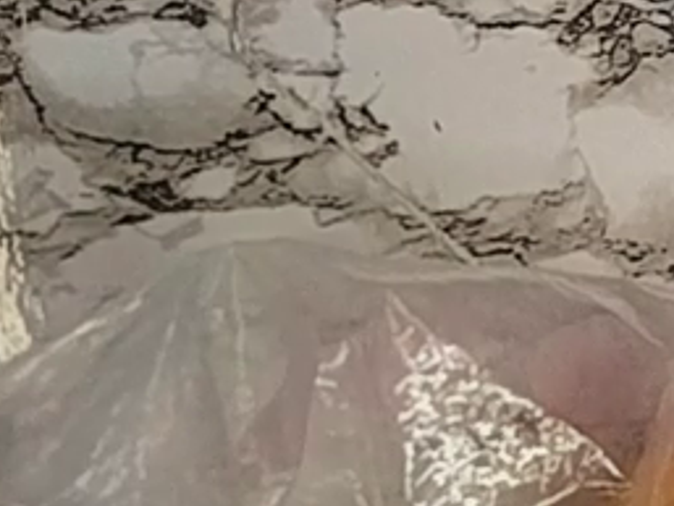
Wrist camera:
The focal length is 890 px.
lens-to-point at (24, 253) distance = 12.7 cm
the point at (638, 176) camera range = 19.3 cm
depth of the point at (6, 192) = 12.8 cm
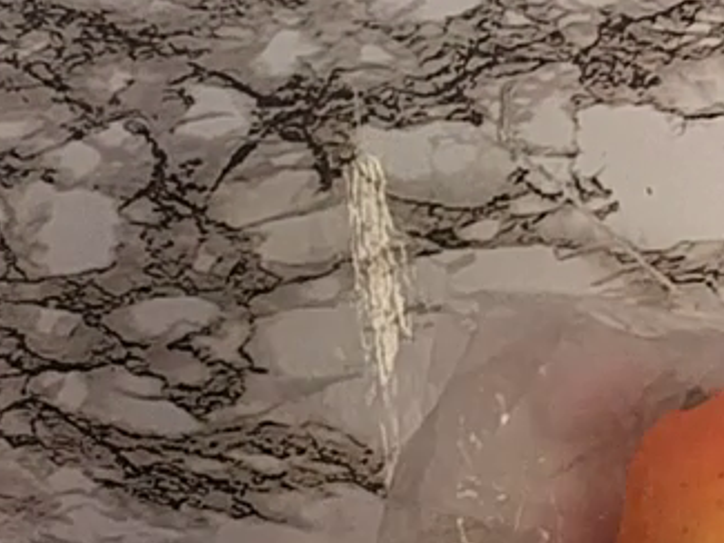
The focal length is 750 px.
lens-to-point at (116, 526) distance = 16.1 cm
the point at (613, 303) camera range = 18.1 cm
depth of the point at (255, 517) = 16.4 cm
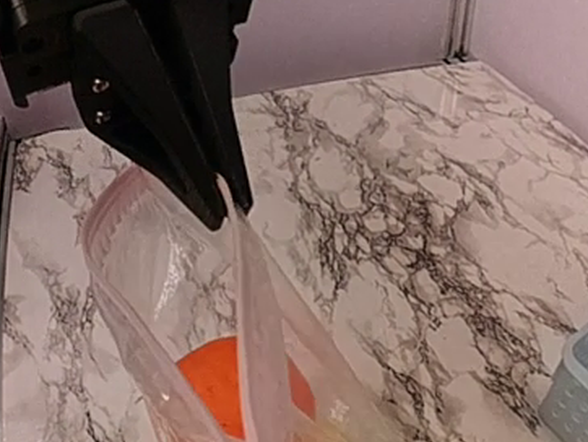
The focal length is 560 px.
lens-to-point at (25, 112) distance = 71.0 cm
the point at (13, 255) camera range = 51.1 cm
depth of the point at (346, 17) = 81.1 cm
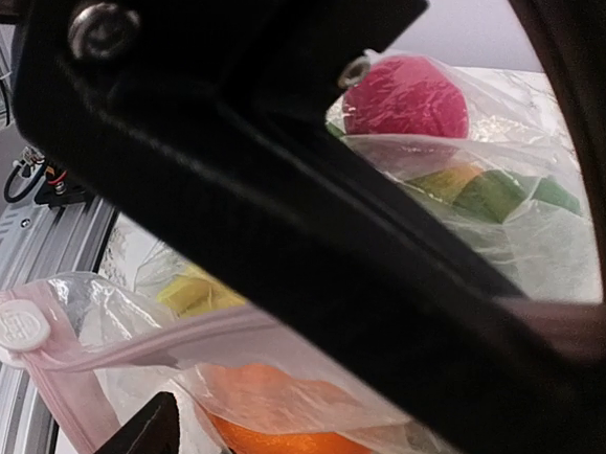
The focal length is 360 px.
lens-to-point at (159, 394) distance = 8.6 cm
the point at (146, 268) camera range = 21.9 cm
depth of the point at (140, 438) = 6.7 cm
